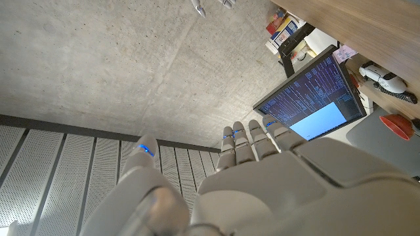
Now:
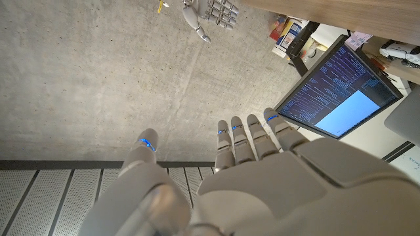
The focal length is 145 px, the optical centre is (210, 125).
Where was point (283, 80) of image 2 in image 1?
[270, 77]
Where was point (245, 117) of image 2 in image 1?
[228, 106]
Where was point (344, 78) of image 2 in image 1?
[324, 88]
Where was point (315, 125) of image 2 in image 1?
[290, 127]
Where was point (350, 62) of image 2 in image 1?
[333, 74]
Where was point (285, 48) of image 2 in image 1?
[278, 45]
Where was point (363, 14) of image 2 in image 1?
[356, 28]
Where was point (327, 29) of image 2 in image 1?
[320, 35]
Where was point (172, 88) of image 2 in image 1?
[156, 60]
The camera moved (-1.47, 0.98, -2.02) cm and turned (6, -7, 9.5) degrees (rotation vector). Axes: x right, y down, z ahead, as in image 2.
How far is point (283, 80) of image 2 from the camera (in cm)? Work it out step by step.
In image 1: (270, 77)
Lens distortion: small, but non-square pixels can throw off triangulation
Depth ≈ 155.8 cm
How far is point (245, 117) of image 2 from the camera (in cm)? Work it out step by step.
In image 1: (228, 106)
Lens distortion: small
Without the rotation = (228, 106) rotated by (-6, 7, -9.5) degrees = (244, 117)
Shift in x = 244 - 245 = -1 px, too small to triangulate
Depth ≈ 169.7 cm
